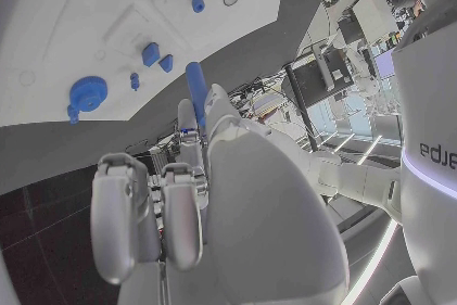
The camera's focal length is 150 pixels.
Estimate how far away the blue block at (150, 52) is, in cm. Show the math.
True size: about 2.5 cm
Edge pixels: (150, 42), (150, 65)
Apparent size = 65 - 42 = 23 px
Depth = focal length * true size / apparent size = 150 * 2.5 / 23 = 16.3 cm
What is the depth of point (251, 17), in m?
0.21
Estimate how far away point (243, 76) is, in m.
0.47
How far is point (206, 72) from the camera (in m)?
0.32
